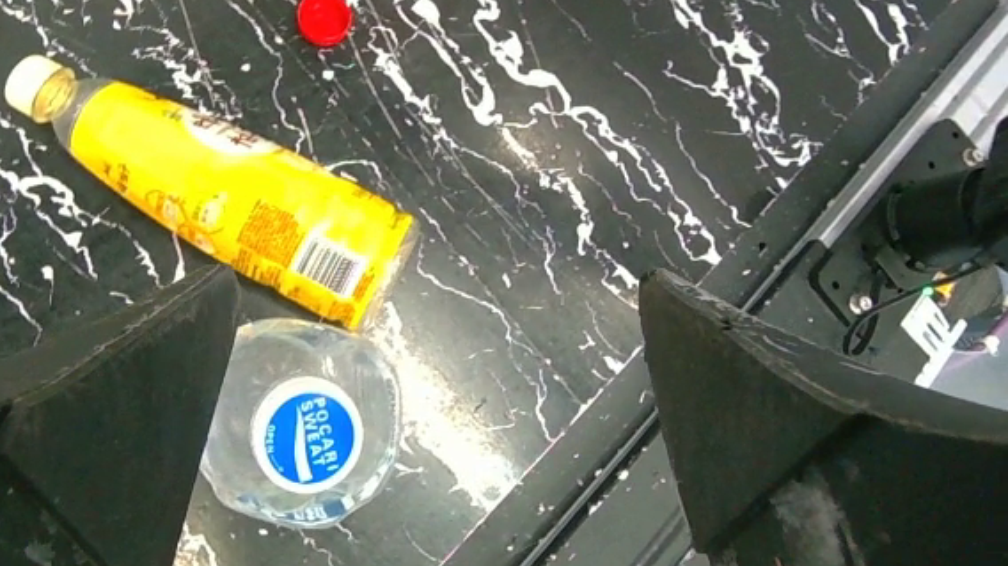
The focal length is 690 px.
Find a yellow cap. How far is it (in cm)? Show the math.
Location: (36, 70)
Endpoints: (23, 112), (41, 56)
Apparent size = sqrt((41 - 23)^2 + (112 - 56)^2) = 59 px
Real size ≈ 3.0 cm
Depth = focal length * real size / apparent size = 690 * 3.0 / 59 = 35.1 cm
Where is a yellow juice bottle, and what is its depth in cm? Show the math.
Location: (295, 227)
Endpoints: (11, 73), (393, 280)
Apparent size = sqrt((393 - 11)^2 + (280 - 73)^2) = 434 px
Real size ≈ 21.9 cm
Depth = focal length * real size / apparent size = 690 * 21.9 / 434 = 34.8 cm
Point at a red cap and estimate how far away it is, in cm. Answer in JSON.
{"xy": [323, 11], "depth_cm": 42.3}
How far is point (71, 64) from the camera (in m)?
0.386
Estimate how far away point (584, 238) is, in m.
0.446
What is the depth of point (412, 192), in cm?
42.2
